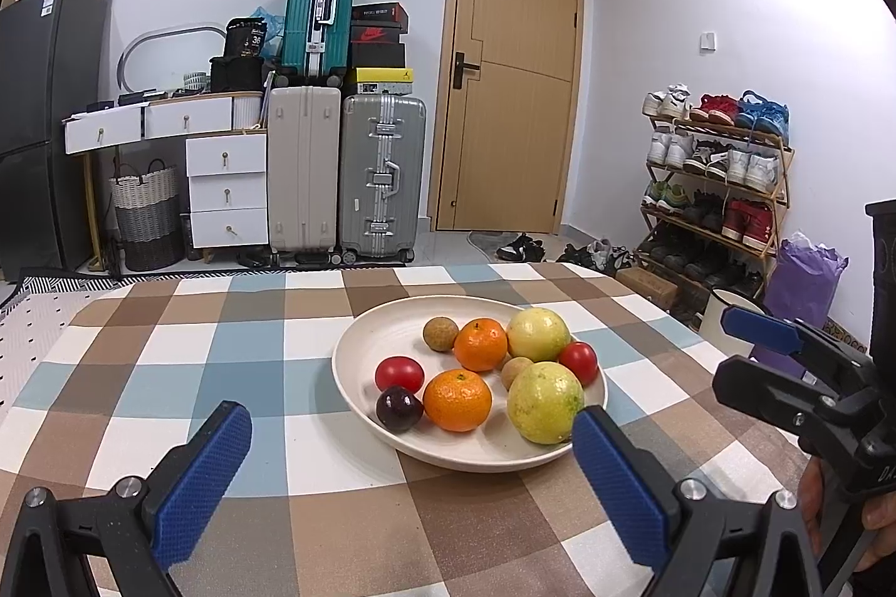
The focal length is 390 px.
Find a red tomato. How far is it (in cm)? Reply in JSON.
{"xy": [401, 371], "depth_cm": 29.0}
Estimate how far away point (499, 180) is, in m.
2.523
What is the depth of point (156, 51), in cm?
154.2
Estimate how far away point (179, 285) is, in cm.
45.3
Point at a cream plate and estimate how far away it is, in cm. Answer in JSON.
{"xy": [391, 329], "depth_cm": 37.9}
